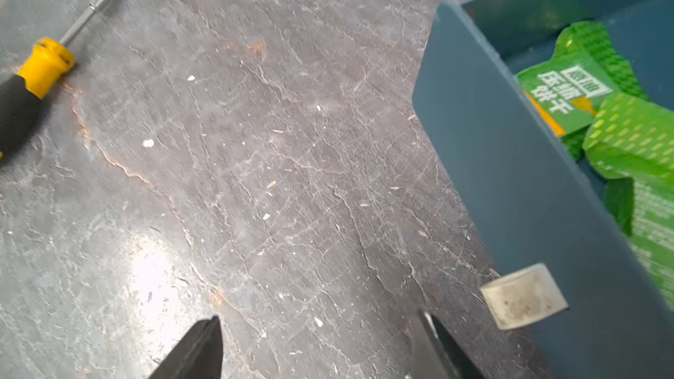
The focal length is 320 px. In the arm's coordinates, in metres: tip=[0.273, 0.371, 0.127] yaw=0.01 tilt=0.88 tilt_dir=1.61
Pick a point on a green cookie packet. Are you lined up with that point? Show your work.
Green cookie packet: pixel (645, 143)
Where the gripper would land if it went straight down: (317, 332)
Error right in the image ~ 0.137 m
Error up in the image ~ 0.070 m
Image right, in the arm's axes = (cos(yaw), sin(yaw)) = (cos(0.01), sin(0.01)) = (1.000, 0.010)
Image up, in the arm's axes = (-sin(yaw), cos(yaw)) = (-0.010, 1.000)
Move = error right * image right + error up * image up = 0.137 * (1.000, 0.010) + 0.070 * (-0.010, 1.000) = (0.136, 0.071) m
Target = tip + move = (0.273, 0.371) + (0.136, 0.071) = (0.409, 0.442) m
Length of the move = sqrt(0.136**2 + 0.071**2) = 0.153 m
Lined up (within 0.02 m)? 0.153 >= 0.02, so no
